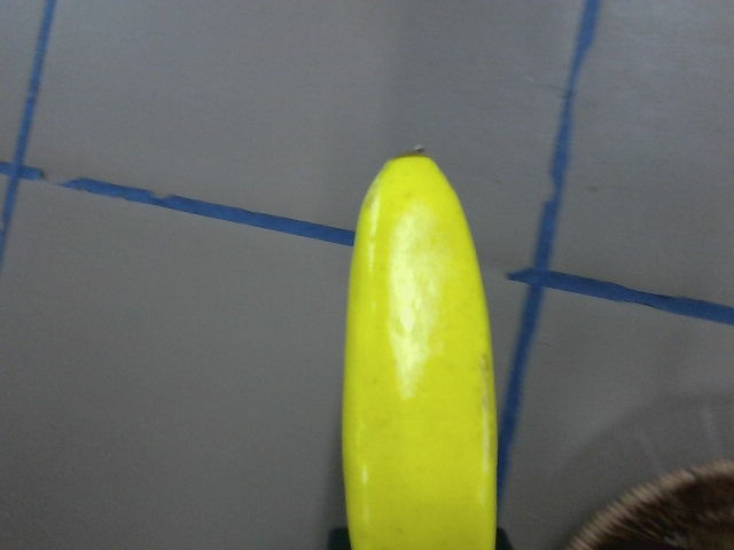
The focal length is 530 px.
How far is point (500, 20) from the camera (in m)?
0.334
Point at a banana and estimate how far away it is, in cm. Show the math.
Location: (420, 379)
Endpoints: (345, 351), (491, 351)
Span in the image = 491 - 345 = 146 px
True span: about 4.1 cm
Distance from the camera = focal length * true span / span in the image = 530 * 4.1 / 146 = 14.9 cm
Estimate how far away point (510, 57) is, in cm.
33.0
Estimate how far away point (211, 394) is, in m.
0.364
